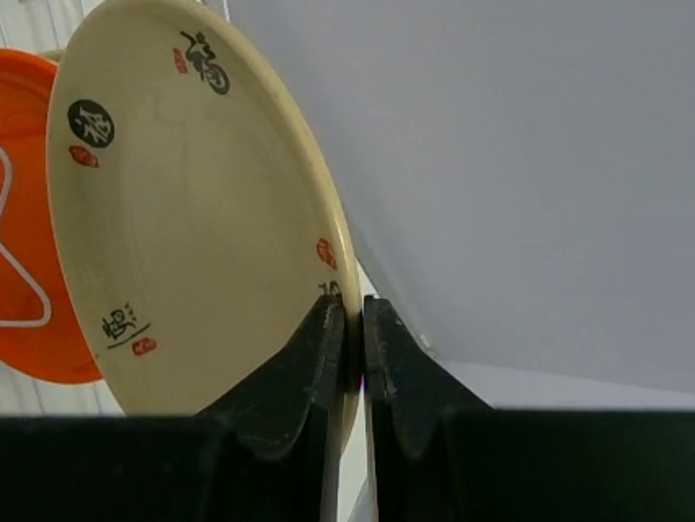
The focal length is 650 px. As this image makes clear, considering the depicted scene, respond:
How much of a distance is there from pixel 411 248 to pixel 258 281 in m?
0.488

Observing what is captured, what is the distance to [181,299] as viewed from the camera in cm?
18.6

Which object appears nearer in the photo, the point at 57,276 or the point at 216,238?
the point at 216,238

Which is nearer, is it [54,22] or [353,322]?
[353,322]

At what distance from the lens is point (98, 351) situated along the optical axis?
0.701ft

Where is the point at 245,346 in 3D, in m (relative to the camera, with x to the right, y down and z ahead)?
(-0.028, 0.023, 0.179)

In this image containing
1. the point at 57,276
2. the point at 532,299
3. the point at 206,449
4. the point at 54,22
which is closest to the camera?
the point at 206,449

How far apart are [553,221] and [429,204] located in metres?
0.111

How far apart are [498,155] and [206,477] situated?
0.491 metres

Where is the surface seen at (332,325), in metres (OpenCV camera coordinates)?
(-0.003, 0.011, 0.117)

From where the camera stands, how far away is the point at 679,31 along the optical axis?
0.360 metres

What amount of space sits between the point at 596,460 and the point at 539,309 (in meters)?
0.625

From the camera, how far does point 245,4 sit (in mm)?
483

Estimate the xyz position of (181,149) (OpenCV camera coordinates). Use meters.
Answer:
(-0.043, -0.029, 0.166)

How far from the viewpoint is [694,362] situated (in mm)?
591

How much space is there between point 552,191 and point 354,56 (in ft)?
0.614

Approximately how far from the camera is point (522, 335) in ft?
2.233

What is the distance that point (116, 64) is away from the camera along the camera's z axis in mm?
164

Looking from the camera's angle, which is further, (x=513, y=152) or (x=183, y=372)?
(x=513, y=152)

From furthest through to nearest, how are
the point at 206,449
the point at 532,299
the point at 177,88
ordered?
the point at 532,299 → the point at 177,88 → the point at 206,449

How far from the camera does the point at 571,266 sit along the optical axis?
0.562 metres

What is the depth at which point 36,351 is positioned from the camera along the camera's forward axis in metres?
0.291

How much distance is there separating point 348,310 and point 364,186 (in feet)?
1.562
